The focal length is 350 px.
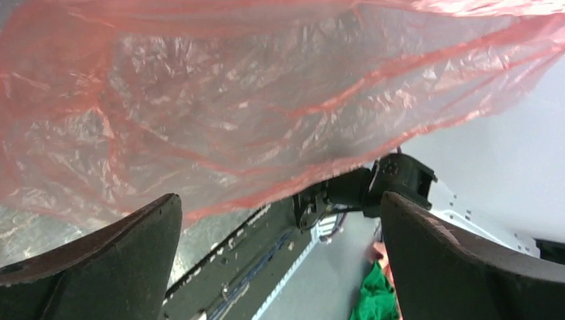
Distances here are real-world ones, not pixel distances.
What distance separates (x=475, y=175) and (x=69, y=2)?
0.75m

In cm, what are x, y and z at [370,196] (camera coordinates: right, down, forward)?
(11.9, 5.0, 47.5)

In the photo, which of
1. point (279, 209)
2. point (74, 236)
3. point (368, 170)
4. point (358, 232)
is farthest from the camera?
point (358, 232)

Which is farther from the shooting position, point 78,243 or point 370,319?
point 370,319

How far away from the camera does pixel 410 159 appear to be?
0.48 meters

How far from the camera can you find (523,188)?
26.75 inches

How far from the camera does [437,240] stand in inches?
3.65

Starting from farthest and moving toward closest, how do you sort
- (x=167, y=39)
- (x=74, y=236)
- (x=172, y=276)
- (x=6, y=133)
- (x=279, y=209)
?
(x=279, y=209), (x=172, y=276), (x=167, y=39), (x=74, y=236), (x=6, y=133)

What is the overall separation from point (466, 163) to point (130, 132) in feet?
2.25

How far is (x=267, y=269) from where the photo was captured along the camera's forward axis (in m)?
0.43

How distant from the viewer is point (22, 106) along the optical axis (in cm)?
19.1

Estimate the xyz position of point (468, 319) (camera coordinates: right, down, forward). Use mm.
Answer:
(41, 36, 77)

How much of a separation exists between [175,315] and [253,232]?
0.12 metres

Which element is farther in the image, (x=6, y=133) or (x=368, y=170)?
(x=368, y=170)

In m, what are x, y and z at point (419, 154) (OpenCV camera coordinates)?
(0.306, -0.012, 0.780)

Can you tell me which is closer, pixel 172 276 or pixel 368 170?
pixel 172 276

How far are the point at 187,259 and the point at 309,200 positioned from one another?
8.43 inches

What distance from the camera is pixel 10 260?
0.634 feet

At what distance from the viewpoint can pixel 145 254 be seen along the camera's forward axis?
0.360ft

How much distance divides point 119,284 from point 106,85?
0.17m

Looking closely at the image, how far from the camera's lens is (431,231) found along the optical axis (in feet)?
0.32

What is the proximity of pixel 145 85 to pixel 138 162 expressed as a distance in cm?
5.6

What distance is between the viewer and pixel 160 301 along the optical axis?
0.12 m
